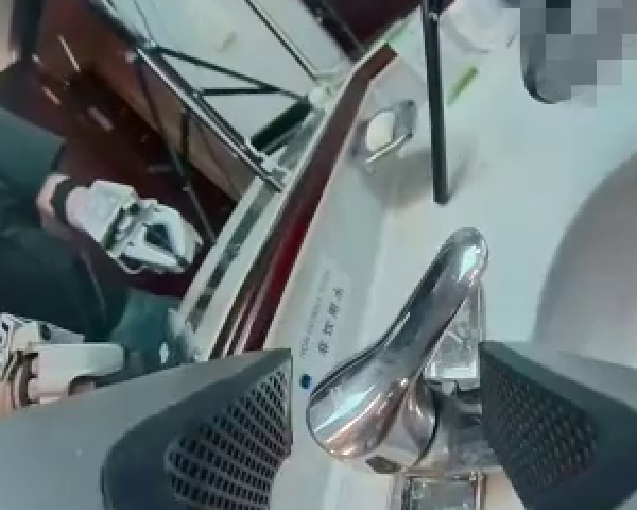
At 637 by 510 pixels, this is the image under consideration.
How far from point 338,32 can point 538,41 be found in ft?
2.247

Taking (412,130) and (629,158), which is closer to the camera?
(629,158)

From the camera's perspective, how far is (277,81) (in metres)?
0.769

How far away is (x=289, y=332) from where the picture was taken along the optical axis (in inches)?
10.10

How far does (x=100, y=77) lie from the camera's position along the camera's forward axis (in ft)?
4.106

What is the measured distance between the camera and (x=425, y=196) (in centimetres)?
35.8

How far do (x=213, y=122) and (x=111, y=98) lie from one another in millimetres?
1282

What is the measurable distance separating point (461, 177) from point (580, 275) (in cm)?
18.2

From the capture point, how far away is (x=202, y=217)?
32.16 inches

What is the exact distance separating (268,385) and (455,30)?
0.587 metres

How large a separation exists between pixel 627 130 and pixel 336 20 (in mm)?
660

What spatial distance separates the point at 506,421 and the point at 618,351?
12.8 centimetres

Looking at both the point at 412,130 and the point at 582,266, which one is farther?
the point at 412,130

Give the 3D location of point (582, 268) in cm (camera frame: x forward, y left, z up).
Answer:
(18.4, -18.6, -1.8)

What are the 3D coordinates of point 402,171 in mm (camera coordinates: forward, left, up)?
(423, -115, 116)

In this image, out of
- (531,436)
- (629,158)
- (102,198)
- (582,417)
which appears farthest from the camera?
(102,198)

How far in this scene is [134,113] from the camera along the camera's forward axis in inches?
52.36

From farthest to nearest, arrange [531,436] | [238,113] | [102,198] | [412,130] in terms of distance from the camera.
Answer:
1. [238,113]
2. [102,198]
3. [412,130]
4. [531,436]

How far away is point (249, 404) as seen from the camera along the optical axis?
0.095 m

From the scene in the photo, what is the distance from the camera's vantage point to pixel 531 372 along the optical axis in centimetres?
8.2

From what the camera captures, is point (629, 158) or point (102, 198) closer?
point (629, 158)

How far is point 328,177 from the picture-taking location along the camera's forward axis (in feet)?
1.063

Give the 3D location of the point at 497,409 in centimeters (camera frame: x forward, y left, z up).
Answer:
(9.9, -5.9, -5.7)
